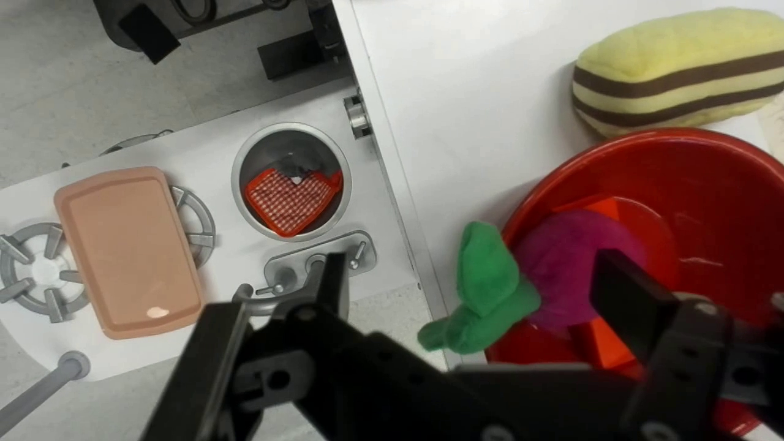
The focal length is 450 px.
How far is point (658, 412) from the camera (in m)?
0.074
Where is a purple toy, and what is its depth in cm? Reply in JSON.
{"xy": [567, 263], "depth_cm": 19.0}
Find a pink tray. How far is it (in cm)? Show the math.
Pixel: (128, 251)
Edge pixels: (103, 173), (161, 333)
Apparent size = sqrt((161 - 103)^2 + (333 - 173)^2) = 170 px
Physical size: about 22.6 cm
Depth = focal length * physical size / apparent size = 450 * 22.6 / 170 = 59.8 cm
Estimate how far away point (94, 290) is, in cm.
60.7
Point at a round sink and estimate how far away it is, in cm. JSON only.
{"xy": [236, 177], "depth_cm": 60.9}
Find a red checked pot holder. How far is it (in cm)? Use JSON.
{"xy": [290, 202], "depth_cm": 62.5}
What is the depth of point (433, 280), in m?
0.246
